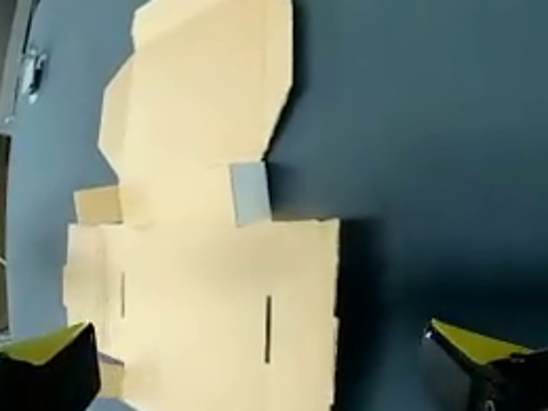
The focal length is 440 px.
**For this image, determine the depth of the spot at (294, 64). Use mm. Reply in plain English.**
Close to 274 mm.

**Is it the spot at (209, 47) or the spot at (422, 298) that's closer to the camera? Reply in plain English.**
The spot at (422, 298) is closer.

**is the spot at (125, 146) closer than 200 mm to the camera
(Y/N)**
N

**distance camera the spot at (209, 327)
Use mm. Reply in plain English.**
About 317 mm.

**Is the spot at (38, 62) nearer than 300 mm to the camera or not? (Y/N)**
N

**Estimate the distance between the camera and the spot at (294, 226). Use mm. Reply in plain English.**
Depth: 267 mm.

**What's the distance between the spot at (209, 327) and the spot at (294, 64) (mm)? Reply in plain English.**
Looks like 195 mm.

